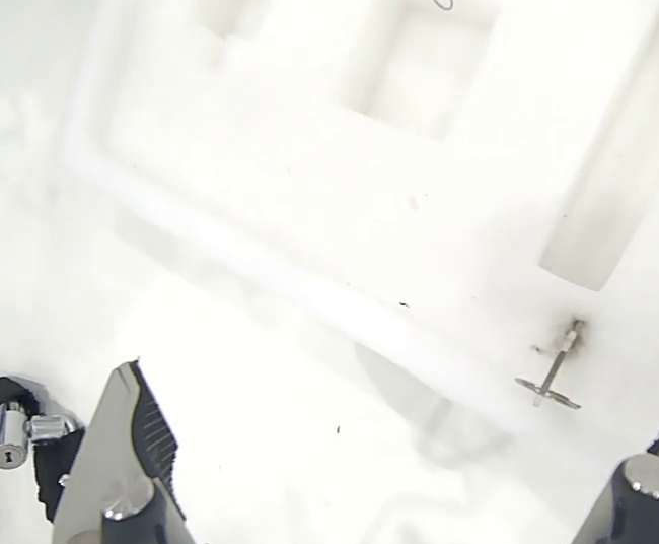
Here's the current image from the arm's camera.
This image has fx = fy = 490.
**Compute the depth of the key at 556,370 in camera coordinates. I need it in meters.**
0.145 m

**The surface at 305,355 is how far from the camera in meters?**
0.236 m

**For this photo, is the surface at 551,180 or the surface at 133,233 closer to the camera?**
The surface at 551,180

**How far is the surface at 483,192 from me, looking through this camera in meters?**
0.167 m

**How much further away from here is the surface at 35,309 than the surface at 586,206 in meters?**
0.196 m

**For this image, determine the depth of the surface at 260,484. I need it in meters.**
0.246 m

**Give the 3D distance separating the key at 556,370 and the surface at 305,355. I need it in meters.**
0.125 m

